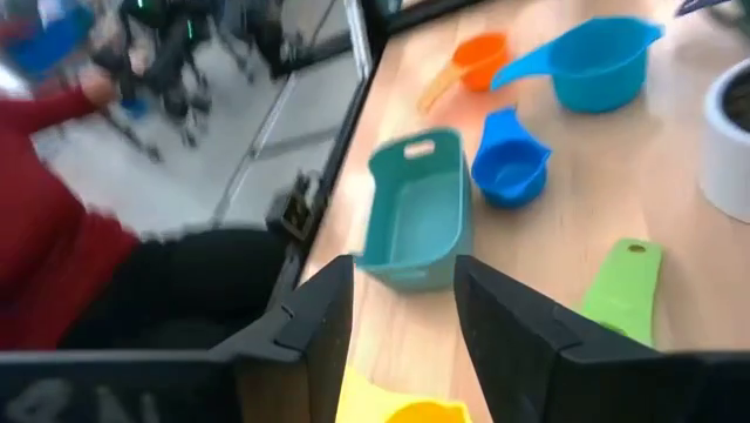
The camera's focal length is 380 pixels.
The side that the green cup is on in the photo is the right.
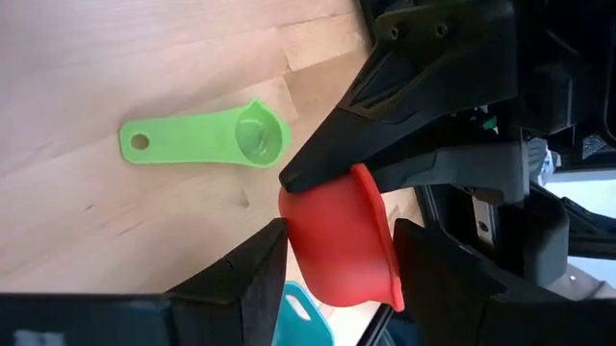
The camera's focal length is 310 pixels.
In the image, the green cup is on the left.
